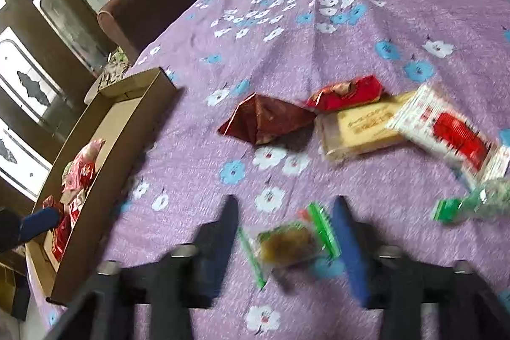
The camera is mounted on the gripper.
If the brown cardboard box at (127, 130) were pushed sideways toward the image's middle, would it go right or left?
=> right
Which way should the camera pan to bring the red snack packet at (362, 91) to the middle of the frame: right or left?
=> right
